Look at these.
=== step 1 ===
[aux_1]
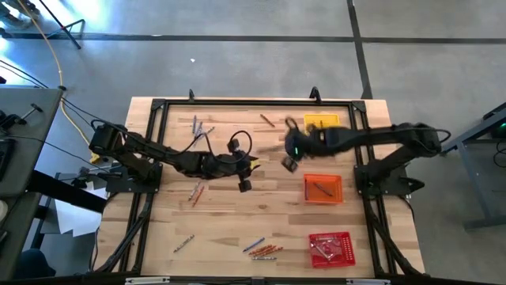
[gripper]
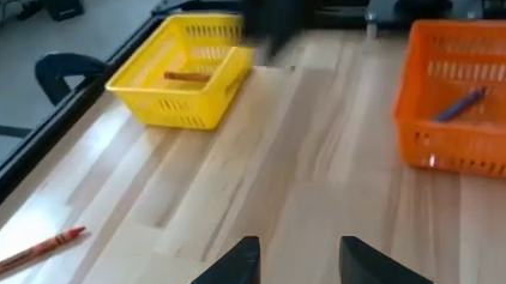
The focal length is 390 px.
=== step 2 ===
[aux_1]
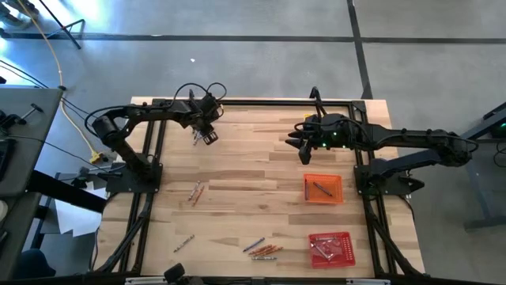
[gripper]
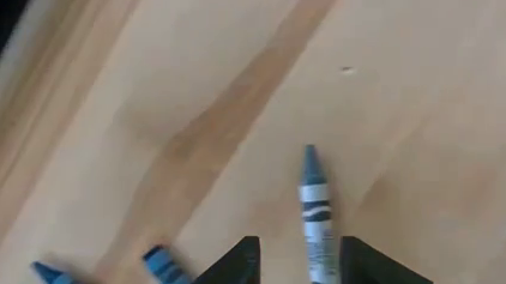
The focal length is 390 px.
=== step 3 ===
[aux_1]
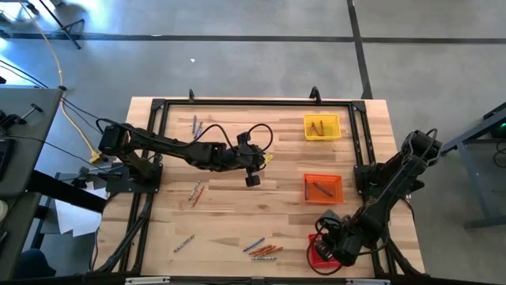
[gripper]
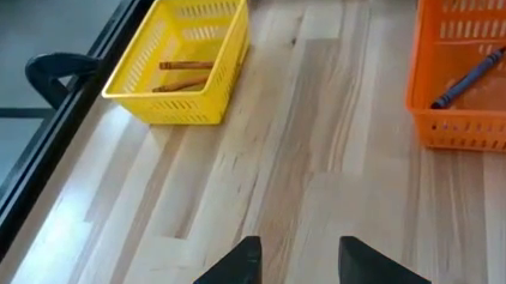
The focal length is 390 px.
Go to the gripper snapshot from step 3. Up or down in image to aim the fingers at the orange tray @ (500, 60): up
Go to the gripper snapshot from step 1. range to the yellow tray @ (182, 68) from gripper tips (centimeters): 42.3
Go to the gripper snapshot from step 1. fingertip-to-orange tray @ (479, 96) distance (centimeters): 32.9
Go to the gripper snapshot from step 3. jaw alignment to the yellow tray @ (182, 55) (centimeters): 11.1 to the left, 4.7 up
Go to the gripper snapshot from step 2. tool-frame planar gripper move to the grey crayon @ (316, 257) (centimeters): 0.5 to the right, 0.7 down
